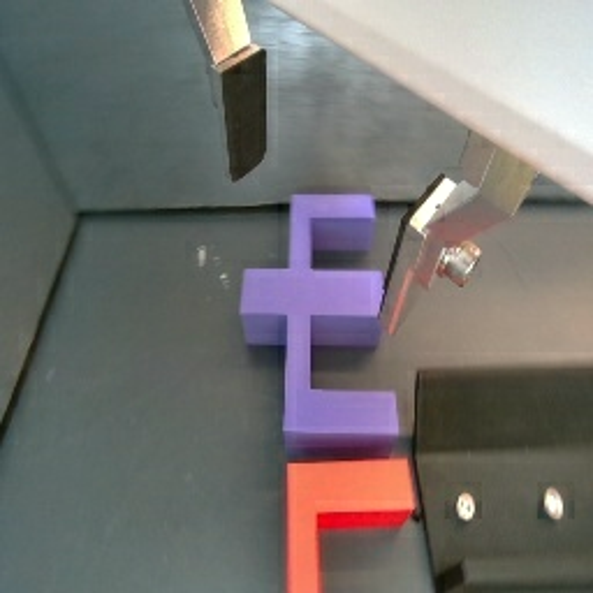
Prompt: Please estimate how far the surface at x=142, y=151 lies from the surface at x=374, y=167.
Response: 21.1 cm

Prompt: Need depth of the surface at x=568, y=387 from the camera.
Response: 21.6 cm

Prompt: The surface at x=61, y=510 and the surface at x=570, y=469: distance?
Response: 31.3 cm

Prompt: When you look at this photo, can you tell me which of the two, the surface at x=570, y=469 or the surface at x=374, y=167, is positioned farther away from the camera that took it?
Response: The surface at x=374, y=167

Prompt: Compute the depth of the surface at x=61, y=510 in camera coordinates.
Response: 22.2 cm

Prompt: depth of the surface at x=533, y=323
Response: 27.6 cm

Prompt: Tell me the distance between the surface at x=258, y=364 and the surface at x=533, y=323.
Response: 21.2 cm

